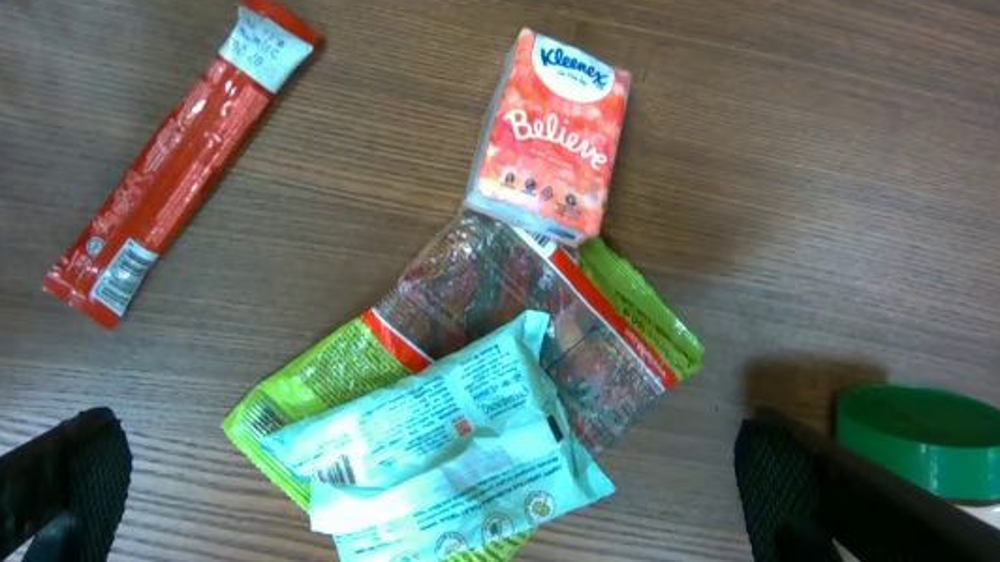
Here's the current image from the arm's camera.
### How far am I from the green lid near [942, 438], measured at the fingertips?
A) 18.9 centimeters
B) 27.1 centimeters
B) 27.1 centimeters

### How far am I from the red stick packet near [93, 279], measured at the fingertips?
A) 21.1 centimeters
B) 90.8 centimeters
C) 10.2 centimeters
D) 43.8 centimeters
A) 21.1 centimeters

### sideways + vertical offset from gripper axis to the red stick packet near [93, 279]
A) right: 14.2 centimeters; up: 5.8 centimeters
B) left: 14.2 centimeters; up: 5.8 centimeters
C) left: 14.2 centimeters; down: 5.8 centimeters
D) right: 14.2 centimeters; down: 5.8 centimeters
C) left: 14.2 centimeters; down: 5.8 centimeters

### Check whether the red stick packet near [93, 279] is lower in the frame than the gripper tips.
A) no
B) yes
A) no

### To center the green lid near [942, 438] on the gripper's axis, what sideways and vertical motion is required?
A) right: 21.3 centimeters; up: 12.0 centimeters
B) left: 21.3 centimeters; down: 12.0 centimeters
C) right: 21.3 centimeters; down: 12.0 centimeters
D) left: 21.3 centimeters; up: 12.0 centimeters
C) right: 21.3 centimeters; down: 12.0 centimeters

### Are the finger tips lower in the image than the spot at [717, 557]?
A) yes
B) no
B) no

